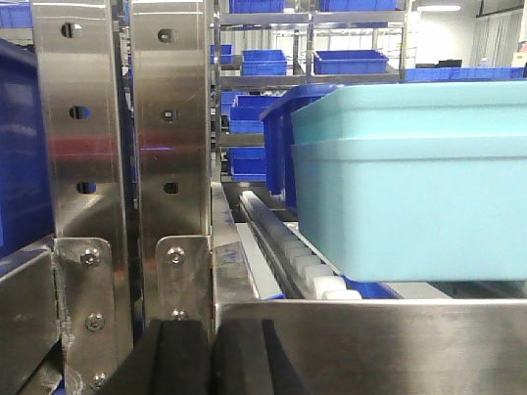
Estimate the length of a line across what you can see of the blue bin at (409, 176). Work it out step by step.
Actual size: about 13.4 cm
Endpoints: (408, 84), (411, 280)
Size in pixels = sqrt((411 - 408)^2 + (280 - 84)^2) = 196 px
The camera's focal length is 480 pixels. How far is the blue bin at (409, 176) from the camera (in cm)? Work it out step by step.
Distance from the camera = focal length * actual size / size in pixels = 480 * 13.4 / 196 = 32.8 cm
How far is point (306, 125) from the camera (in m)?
0.449
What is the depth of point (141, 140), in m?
0.314
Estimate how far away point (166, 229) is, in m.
0.330
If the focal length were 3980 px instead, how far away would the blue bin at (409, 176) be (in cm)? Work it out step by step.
Distance from the camera = focal length * actual size / size in pixels = 3980 * 13.4 / 196 = 272.1 cm
